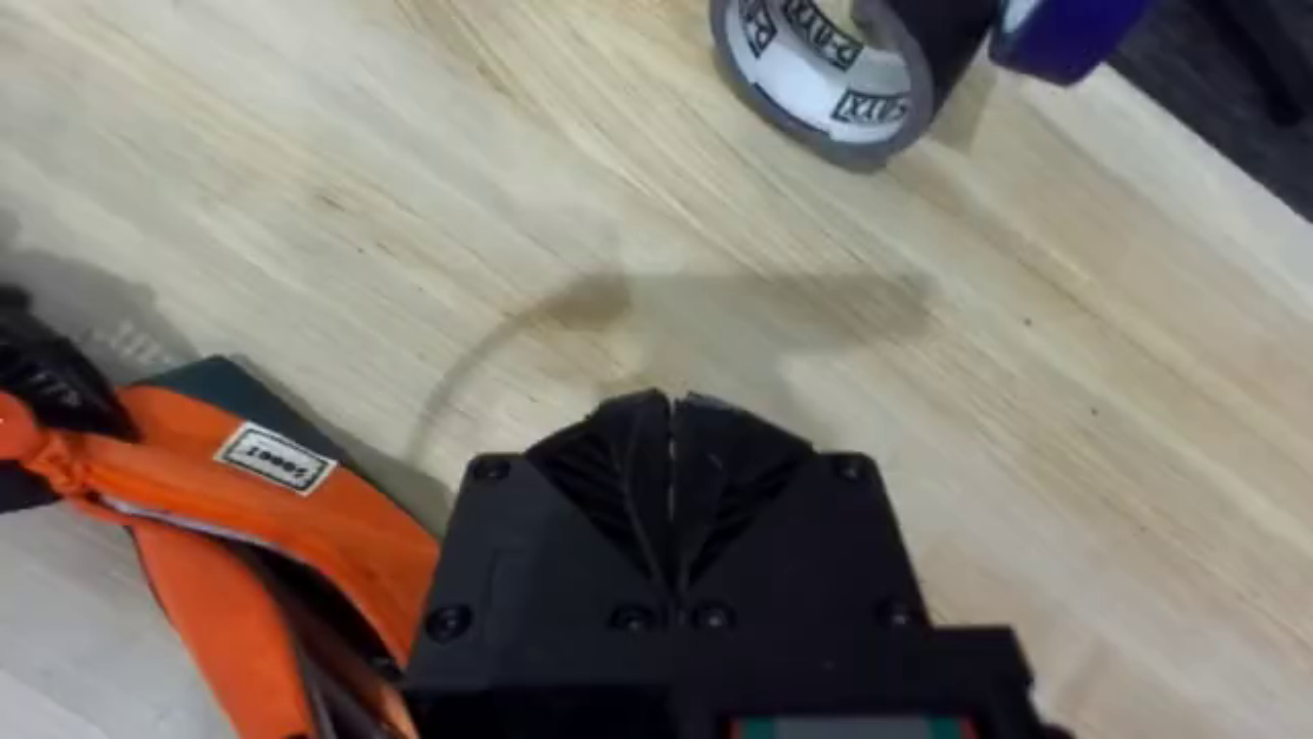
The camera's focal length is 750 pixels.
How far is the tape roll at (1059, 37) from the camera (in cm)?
22.6
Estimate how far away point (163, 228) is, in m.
0.32
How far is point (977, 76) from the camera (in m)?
0.35
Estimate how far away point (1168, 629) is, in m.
0.36
